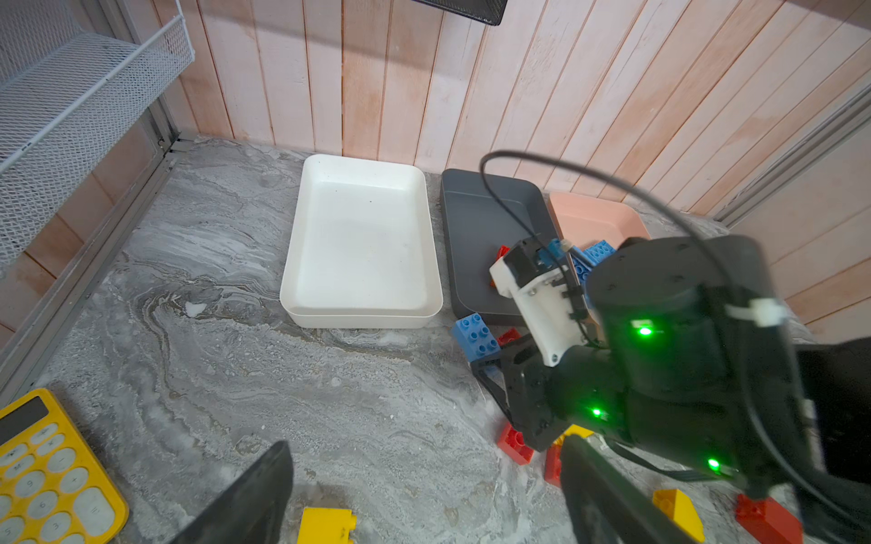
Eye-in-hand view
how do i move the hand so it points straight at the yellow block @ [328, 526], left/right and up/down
Move 3.0 in to the left and 7.3 in down.

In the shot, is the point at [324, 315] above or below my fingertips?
The point at [324, 315] appears above the fingertips in the shot.

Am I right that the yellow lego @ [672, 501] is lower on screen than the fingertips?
Yes.

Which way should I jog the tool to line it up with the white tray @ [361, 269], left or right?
Left, judging by the image.

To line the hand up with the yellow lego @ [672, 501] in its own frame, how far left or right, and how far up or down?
To center the yellow lego @ [672, 501] on the tool axis, the gripper moves 10.1 in to the right and 9.5 in down.

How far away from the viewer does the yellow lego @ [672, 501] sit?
The camera is 12.3 in from the yellow lego @ [672, 501].

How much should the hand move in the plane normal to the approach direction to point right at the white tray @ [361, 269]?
To center the white tray @ [361, 269] on the tool axis, the gripper moves 3.4 in to the left and 3.4 in down.

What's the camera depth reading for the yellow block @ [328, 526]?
9.6 in from the camera.

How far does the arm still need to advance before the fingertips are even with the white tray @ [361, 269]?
12.7 in ahead.

